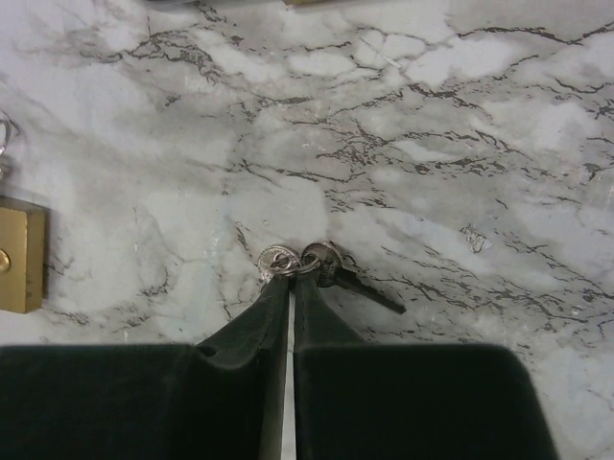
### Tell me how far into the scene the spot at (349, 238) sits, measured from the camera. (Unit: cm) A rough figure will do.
roughly 15 centimeters

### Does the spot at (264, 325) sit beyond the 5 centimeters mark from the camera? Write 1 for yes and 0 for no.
1

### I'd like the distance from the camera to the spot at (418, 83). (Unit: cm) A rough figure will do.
roughly 13 centimeters

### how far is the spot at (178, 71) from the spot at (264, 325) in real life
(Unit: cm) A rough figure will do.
roughly 11 centimeters

